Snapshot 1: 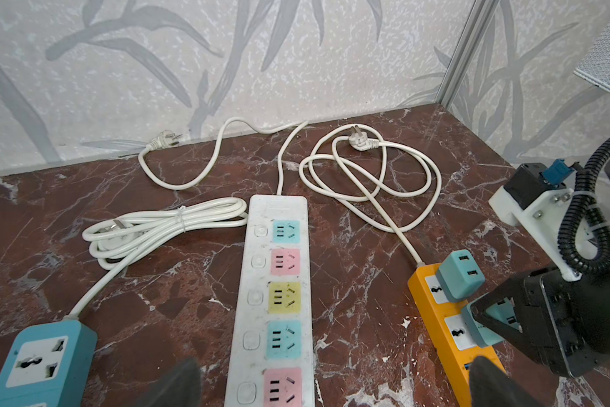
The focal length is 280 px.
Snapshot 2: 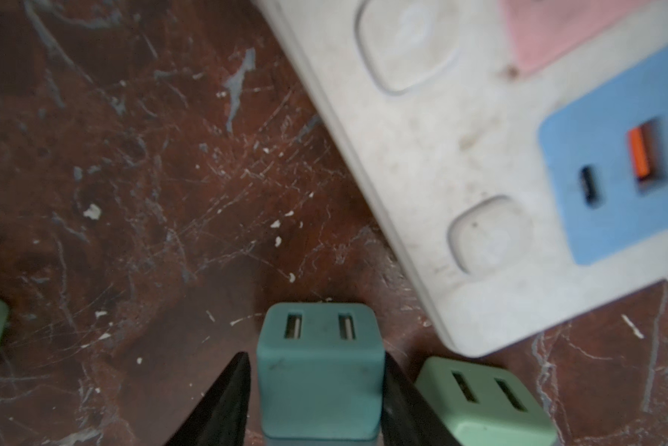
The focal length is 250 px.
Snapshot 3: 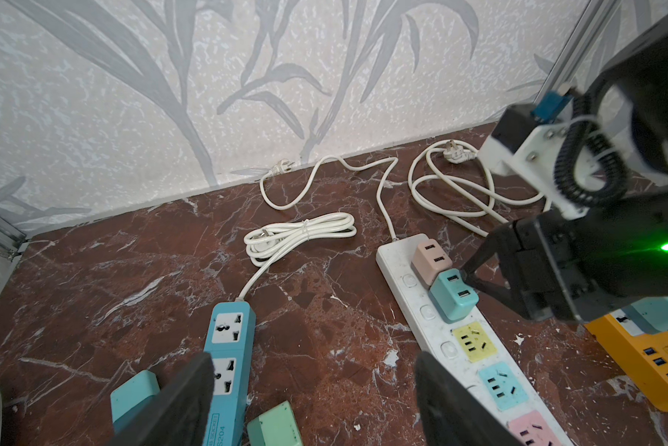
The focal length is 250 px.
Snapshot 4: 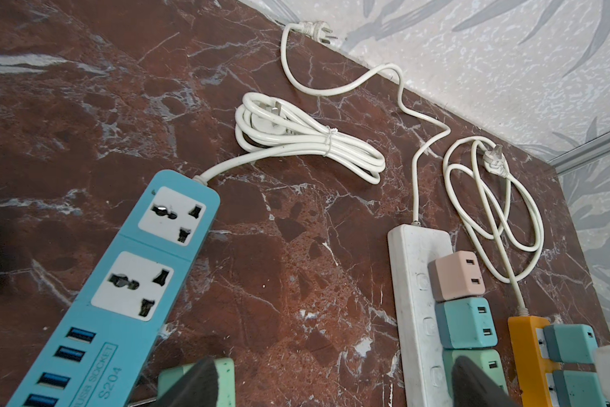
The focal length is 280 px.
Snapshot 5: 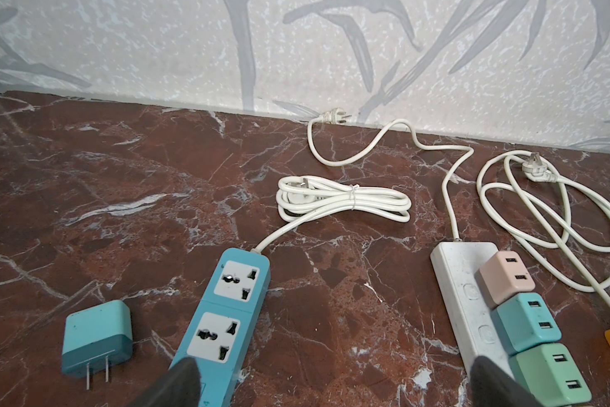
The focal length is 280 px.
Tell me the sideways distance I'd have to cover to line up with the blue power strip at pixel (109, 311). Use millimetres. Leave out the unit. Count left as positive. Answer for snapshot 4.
135
